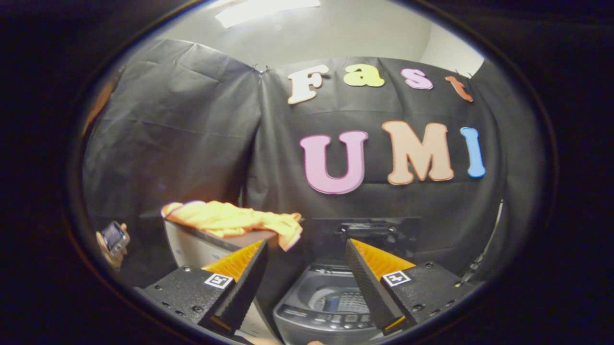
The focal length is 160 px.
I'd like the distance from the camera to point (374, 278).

Around 2.9in.

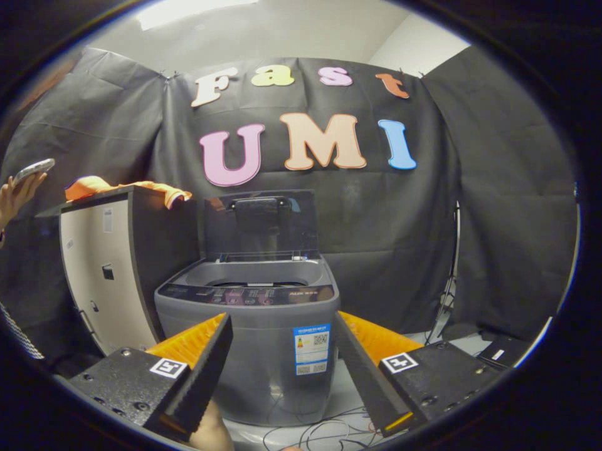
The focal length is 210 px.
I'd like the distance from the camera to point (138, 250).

Around 12.4in.

